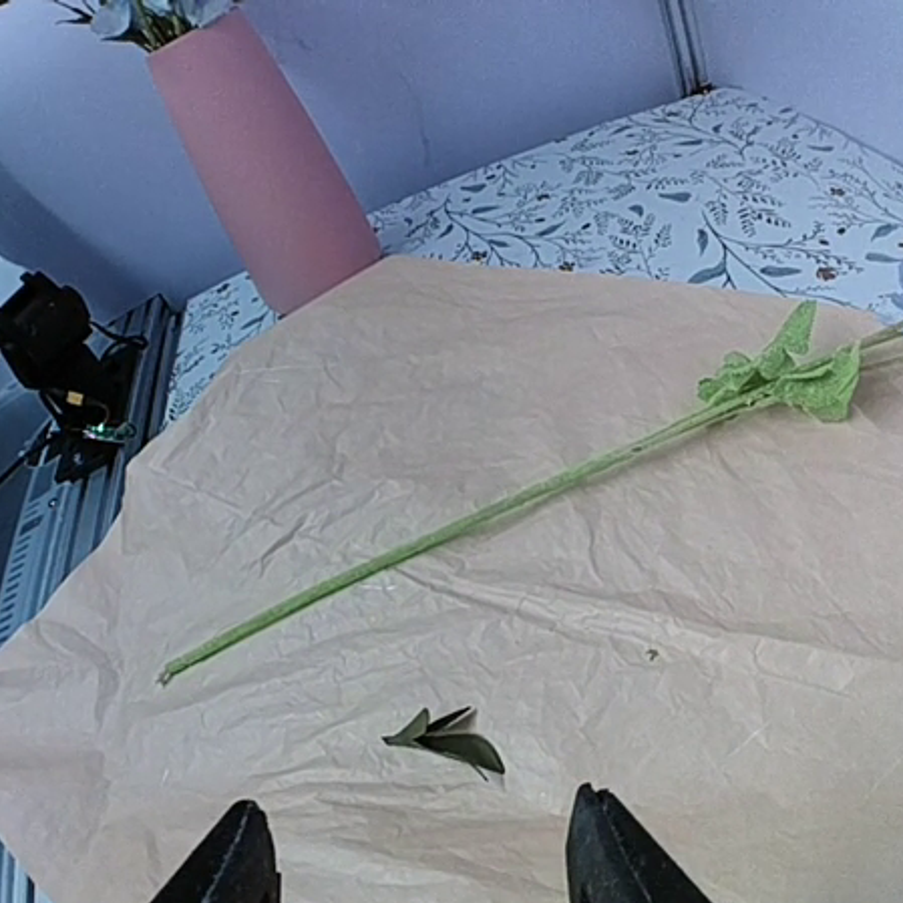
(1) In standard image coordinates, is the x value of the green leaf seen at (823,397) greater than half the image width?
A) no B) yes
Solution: B
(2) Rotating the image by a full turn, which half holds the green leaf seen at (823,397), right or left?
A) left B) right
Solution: B
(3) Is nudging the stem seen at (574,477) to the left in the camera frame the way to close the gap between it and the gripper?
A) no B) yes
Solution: B
